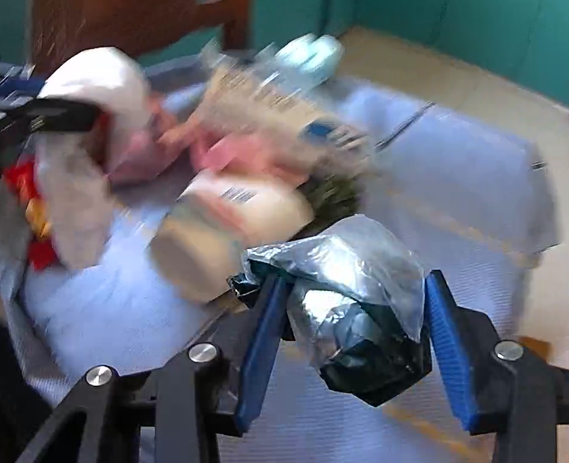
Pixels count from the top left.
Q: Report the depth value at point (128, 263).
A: 24.1 cm
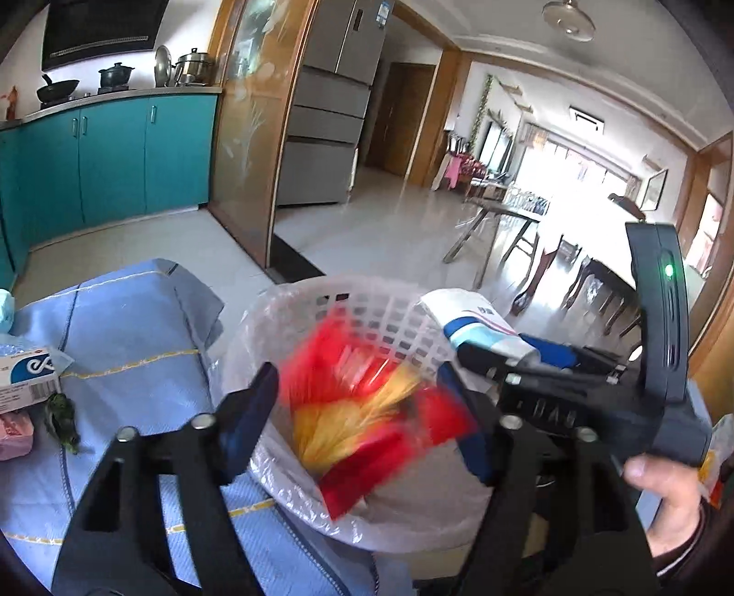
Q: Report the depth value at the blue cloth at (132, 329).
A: 22.2 cm
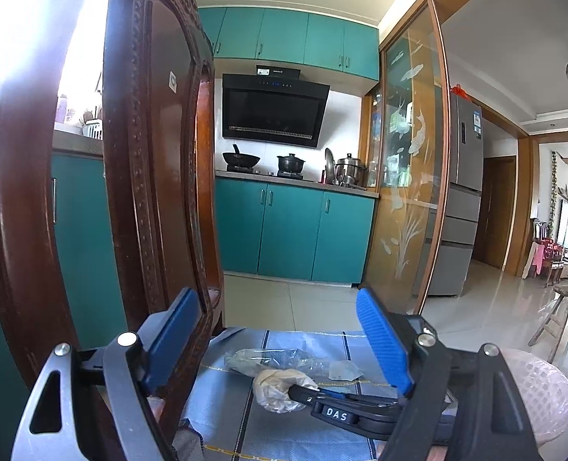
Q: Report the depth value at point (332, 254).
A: 186.6 cm
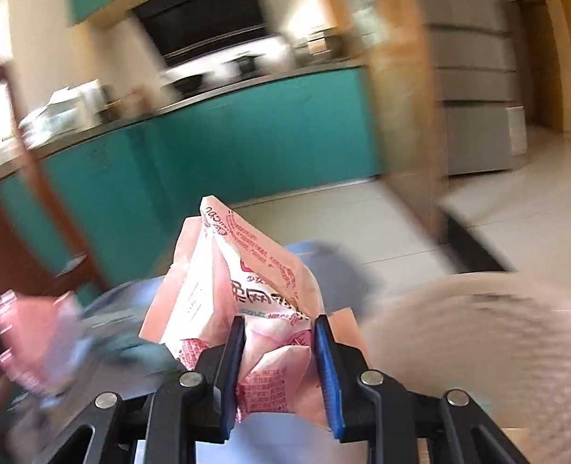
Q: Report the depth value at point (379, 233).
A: 123.5 cm
